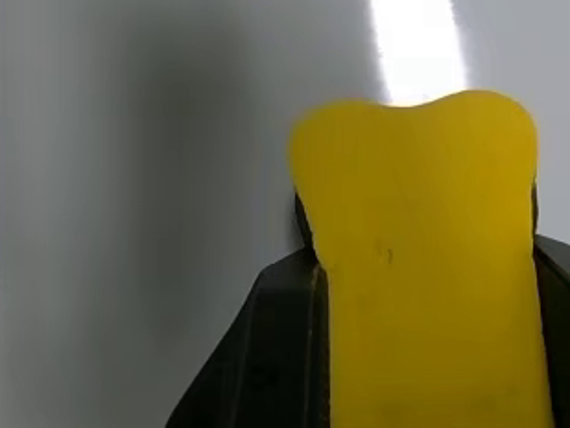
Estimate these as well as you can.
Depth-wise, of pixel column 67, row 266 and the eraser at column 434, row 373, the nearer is the eraser at column 434, row 373.
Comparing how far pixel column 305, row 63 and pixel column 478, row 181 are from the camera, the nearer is pixel column 478, row 181.
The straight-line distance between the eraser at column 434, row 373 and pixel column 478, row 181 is 25mm.
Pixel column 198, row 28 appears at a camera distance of 127mm.
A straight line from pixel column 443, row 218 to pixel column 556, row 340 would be 20mm long.
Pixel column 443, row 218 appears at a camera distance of 89mm.
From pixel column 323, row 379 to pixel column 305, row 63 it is 66mm.
